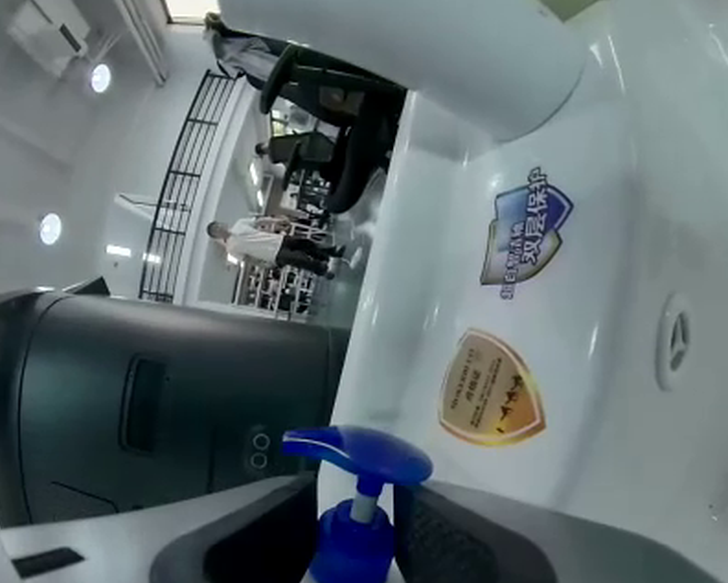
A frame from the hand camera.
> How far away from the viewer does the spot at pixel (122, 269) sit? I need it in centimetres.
441.3 centimetres
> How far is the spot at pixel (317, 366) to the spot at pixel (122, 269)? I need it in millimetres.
6182 millimetres
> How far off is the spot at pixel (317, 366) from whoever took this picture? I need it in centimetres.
36.1 centimetres
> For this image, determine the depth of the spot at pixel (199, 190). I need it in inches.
190.9 inches
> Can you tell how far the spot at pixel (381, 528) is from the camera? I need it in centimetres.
8.0 centimetres
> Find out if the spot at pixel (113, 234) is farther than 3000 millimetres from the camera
yes
